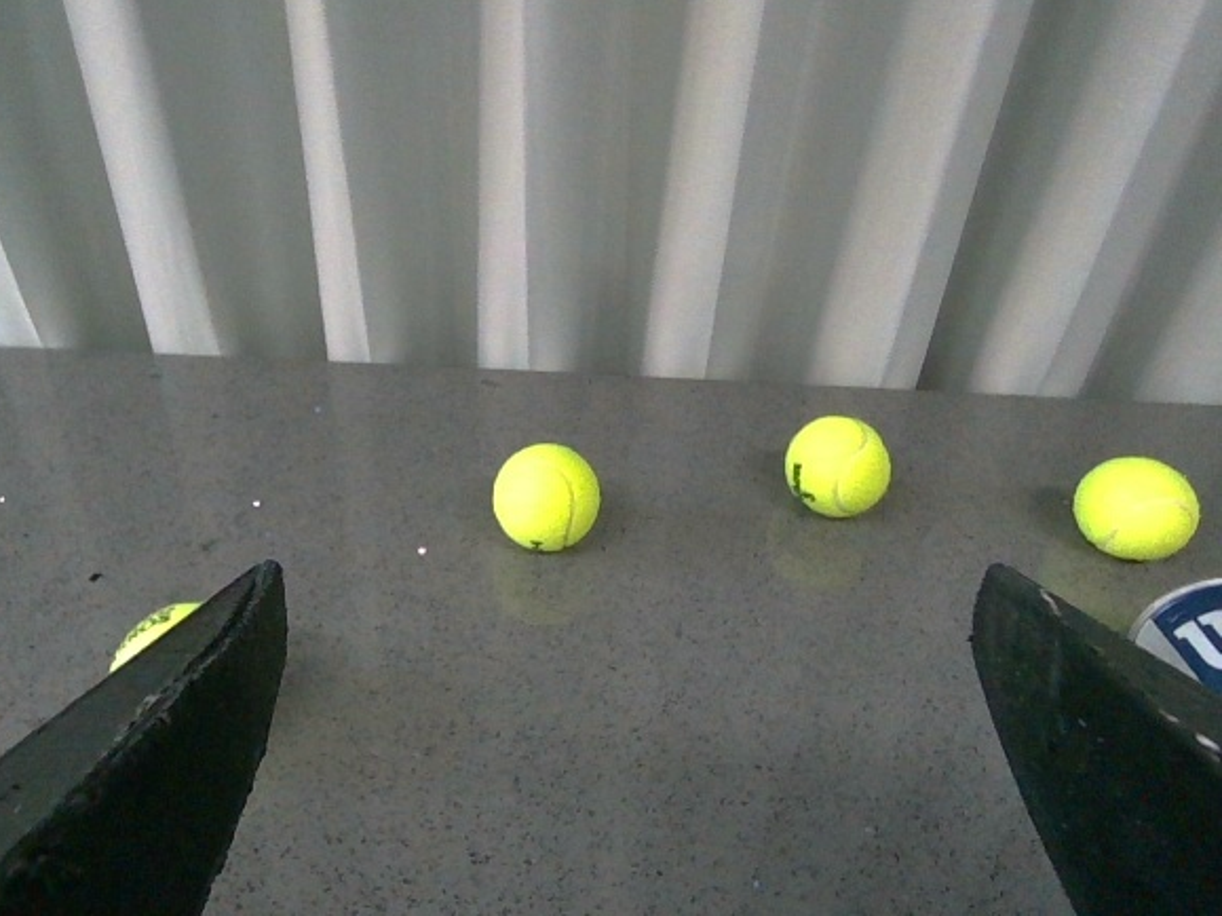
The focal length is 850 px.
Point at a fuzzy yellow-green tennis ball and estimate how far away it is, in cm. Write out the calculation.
Location: (1134, 505)
Edge pixels: (1137, 456), (1137, 560)
Span in pixels = 560 - 456 = 104 px
Real span: about 6.7 cm
Depth = focal length * real span / span in pixels = 850 * 6.7 / 104 = 54.8 cm
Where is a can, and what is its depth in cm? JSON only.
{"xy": [1195, 608], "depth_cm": 37.4}
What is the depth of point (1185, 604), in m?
0.378
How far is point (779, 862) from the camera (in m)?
0.365
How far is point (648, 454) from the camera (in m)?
0.642
